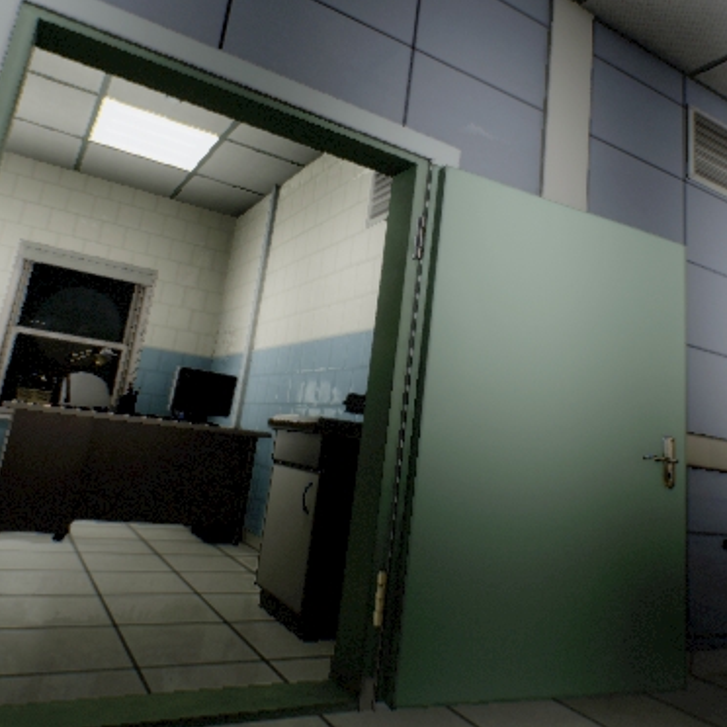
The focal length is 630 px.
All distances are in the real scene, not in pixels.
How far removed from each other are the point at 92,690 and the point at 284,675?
0.69 meters

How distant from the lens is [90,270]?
21.4 feet

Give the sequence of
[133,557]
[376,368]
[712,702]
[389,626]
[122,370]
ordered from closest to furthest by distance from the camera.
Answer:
[389,626]
[376,368]
[712,702]
[133,557]
[122,370]

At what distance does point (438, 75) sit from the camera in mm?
2665

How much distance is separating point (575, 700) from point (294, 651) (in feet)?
3.81

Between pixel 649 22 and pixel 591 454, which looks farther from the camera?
pixel 649 22

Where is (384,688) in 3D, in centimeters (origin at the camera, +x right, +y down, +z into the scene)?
(8, 111, 236)

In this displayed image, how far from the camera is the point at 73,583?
11.4 feet

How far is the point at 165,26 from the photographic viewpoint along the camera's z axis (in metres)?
2.08

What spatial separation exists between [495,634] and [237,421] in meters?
3.82

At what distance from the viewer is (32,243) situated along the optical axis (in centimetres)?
625

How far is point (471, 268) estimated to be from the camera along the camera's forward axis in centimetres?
255

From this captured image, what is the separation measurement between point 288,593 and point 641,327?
6.87ft

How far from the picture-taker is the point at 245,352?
6.02 m

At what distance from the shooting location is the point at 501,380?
258 cm

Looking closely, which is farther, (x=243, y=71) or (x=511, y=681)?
(x=511, y=681)

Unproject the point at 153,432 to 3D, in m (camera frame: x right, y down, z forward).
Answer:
(-1.56, 0.48, 4.81)

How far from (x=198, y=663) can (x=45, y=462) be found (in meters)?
2.44

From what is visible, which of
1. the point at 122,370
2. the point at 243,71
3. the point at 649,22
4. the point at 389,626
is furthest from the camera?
the point at 122,370

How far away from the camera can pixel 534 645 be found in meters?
2.57

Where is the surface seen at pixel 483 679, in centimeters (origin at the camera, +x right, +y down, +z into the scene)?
(45, 113, 246)

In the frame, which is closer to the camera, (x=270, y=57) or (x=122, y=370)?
(x=270, y=57)

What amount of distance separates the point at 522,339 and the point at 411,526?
893 mm
